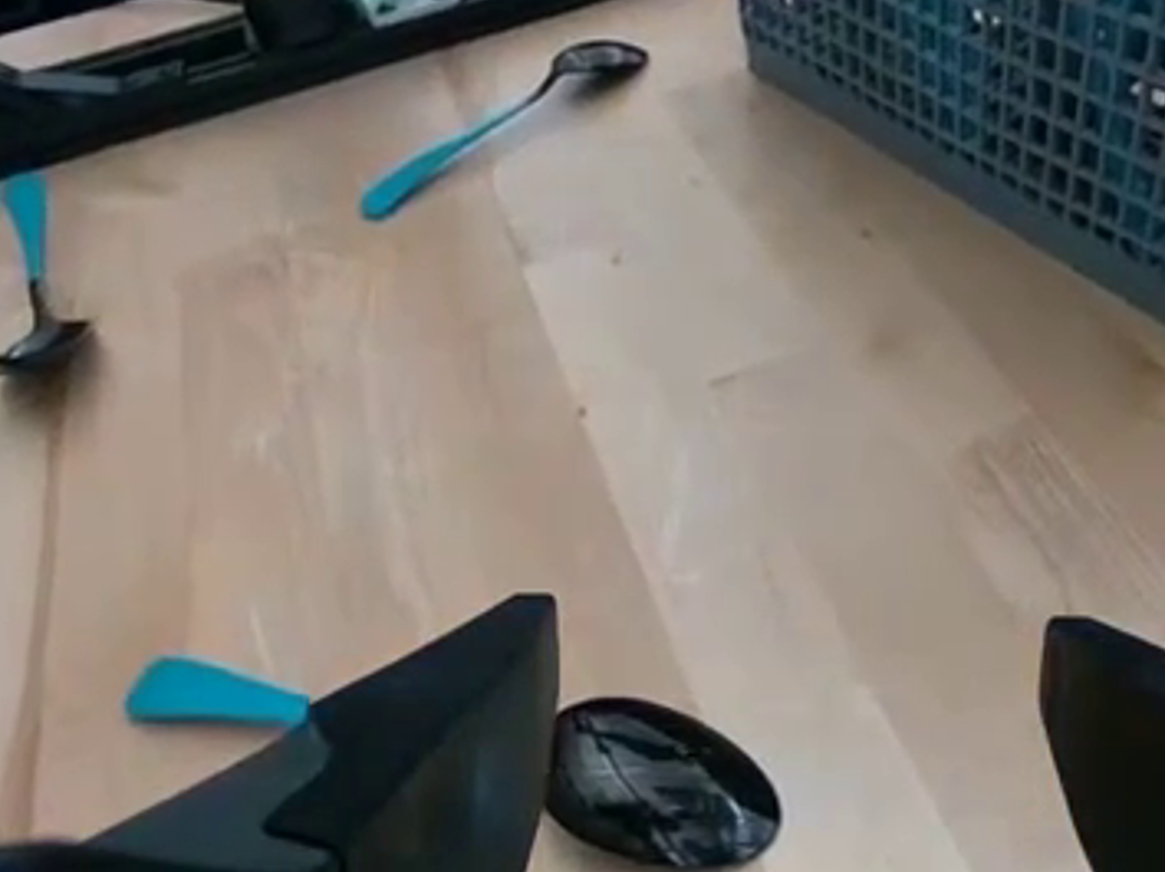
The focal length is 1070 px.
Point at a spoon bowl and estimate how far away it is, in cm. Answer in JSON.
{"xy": [663, 781], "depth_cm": 26.9}
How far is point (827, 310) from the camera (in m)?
0.397
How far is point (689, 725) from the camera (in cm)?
28.1
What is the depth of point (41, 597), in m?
0.352
